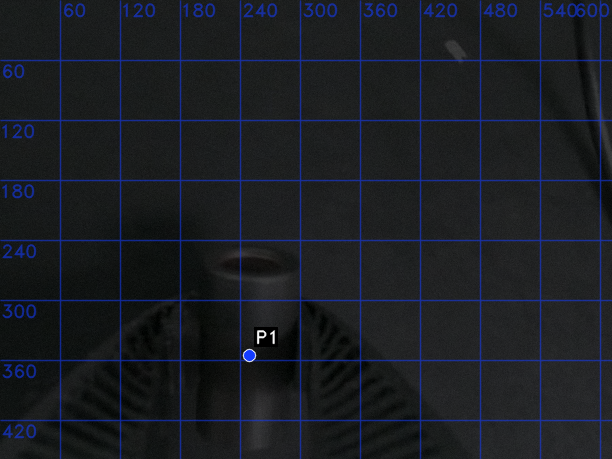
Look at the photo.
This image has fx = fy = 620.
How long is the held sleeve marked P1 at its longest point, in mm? 40
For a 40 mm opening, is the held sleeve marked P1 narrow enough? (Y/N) Y
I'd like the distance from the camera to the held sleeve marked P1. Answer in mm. 116
